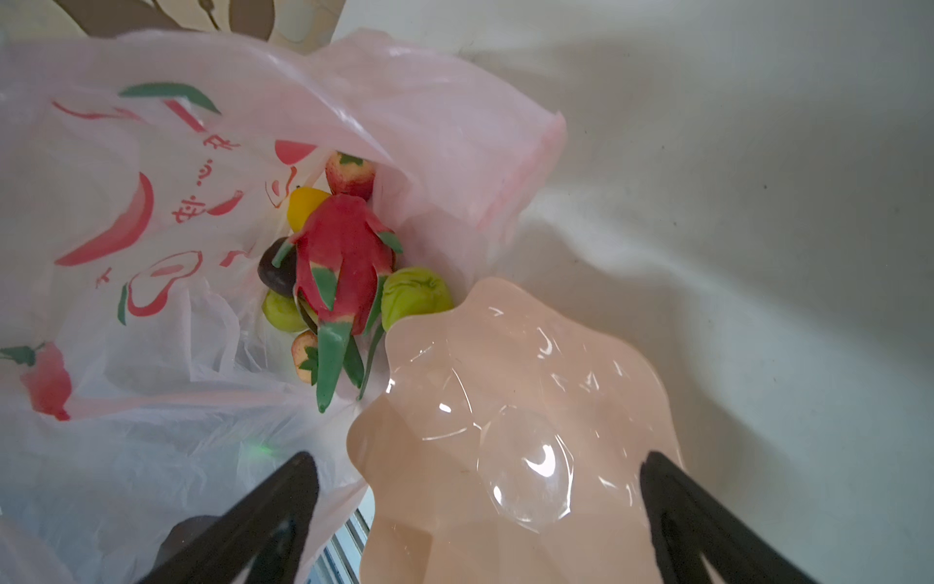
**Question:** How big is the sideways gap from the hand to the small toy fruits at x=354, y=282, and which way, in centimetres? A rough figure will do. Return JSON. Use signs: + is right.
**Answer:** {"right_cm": -11}

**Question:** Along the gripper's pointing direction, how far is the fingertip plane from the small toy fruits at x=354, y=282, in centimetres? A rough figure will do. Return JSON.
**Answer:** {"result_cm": 21}

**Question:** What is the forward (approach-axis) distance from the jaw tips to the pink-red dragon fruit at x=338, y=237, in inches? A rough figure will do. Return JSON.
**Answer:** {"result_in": 9}

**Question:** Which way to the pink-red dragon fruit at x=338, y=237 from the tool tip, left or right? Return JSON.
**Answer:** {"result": "left"}

